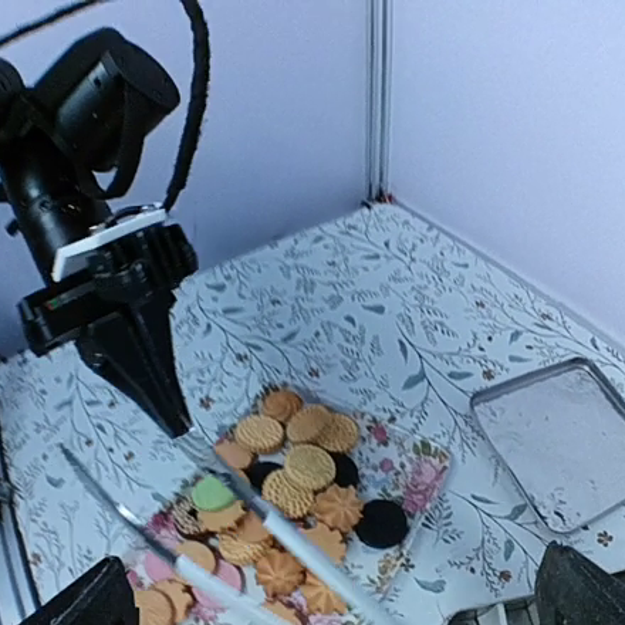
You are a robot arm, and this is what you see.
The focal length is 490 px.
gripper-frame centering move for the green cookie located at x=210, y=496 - 10.6 cm left, 20.8 cm down
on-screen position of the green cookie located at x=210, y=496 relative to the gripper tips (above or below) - above
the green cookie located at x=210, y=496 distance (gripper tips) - 33.6 cm
